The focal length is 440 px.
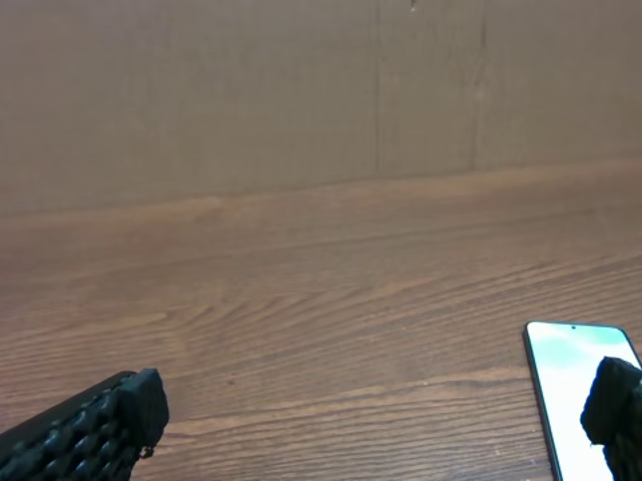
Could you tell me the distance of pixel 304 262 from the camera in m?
0.449

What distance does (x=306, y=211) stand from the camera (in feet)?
1.803

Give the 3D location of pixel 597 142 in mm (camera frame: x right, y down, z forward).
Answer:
(430, -153, 636)

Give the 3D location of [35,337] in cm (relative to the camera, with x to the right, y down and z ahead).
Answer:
(-23.7, 8.1, 38.2)

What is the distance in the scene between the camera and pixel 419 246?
1.510 ft

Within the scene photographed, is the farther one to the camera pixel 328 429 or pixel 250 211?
pixel 250 211

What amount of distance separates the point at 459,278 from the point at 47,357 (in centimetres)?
35.4

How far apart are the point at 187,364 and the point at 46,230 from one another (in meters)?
0.333

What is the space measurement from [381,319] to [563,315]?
154 millimetres

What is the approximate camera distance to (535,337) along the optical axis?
319 millimetres

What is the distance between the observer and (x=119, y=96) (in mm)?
548

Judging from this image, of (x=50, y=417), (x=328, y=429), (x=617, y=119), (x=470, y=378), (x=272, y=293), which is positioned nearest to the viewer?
(x=50, y=417)

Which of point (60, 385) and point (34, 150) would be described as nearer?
point (60, 385)

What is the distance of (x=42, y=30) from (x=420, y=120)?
46.1 cm

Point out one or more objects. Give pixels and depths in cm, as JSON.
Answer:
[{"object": "phone", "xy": [569, 377], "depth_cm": 28.3}, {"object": "cardboard wall", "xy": [332, 92], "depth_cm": 56.9}]

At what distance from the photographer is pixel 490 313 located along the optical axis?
358mm

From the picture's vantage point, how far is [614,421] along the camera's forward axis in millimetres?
79

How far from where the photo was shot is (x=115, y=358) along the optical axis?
1.157ft
